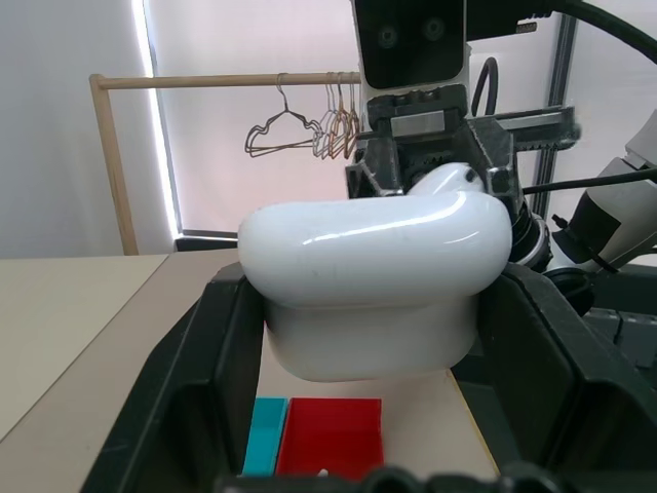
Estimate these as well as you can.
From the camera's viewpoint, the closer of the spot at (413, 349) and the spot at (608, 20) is the spot at (413, 349).
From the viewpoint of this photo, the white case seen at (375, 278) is 0.074m away.
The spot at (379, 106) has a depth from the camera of 0.159m.
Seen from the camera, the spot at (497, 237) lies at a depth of 0.076m.
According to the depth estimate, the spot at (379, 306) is 0.082m from the camera.
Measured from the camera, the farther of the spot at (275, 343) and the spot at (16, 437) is the spot at (16, 437).
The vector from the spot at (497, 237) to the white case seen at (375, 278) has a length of 0.025m.
